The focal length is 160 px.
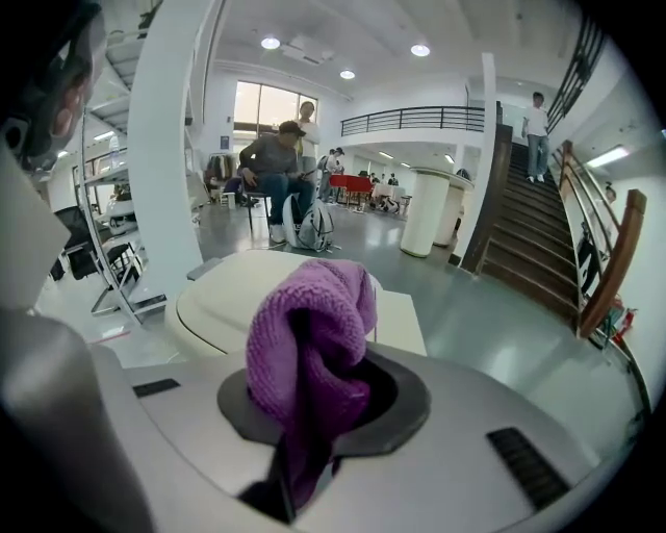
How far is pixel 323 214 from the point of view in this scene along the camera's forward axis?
1264 mm

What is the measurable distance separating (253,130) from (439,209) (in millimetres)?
6835

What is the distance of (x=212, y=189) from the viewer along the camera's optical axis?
13.493 feet

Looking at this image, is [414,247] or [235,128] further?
[235,128]

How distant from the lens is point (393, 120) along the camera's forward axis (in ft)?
15.010

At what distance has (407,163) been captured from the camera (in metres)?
6.060

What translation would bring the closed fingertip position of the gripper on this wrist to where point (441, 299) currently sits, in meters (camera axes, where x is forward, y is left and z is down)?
(0.732, -0.689, 0.175)

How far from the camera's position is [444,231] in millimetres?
1659

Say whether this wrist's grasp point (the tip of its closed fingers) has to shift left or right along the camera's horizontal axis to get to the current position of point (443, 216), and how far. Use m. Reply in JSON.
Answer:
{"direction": "right", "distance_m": 1.343}

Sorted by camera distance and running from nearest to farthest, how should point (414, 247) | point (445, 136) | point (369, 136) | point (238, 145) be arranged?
point (414, 247), point (445, 136), point (238, 145), point (369, 136)

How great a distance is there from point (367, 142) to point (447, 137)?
3.259m

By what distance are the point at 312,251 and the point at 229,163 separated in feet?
17.910

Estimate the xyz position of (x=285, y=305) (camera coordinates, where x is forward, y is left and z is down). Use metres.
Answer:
(0.061, 0.018, 0.018)

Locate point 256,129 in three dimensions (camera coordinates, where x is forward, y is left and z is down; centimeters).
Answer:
(460.4, 281.7, -504.6)

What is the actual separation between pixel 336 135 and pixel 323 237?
7.475 meters

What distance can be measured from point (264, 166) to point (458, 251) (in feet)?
6.684

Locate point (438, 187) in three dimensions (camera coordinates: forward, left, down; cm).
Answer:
(106.1, -87.4, -60.2)

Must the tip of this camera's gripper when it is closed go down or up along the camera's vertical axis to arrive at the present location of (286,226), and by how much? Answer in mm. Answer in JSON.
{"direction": "up", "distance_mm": 339}

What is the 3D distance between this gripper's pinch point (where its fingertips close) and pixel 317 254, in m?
1.175

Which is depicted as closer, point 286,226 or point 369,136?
point 286,226

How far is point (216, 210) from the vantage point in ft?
9.355

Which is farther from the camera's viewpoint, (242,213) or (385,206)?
(385,206)

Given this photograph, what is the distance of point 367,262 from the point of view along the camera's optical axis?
1204 mm

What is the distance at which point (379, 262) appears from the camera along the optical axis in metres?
1.219

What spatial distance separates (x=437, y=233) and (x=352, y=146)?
681.9 cm

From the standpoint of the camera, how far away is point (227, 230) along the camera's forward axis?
5.556 feet

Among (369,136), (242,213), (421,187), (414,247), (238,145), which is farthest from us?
(369,136)
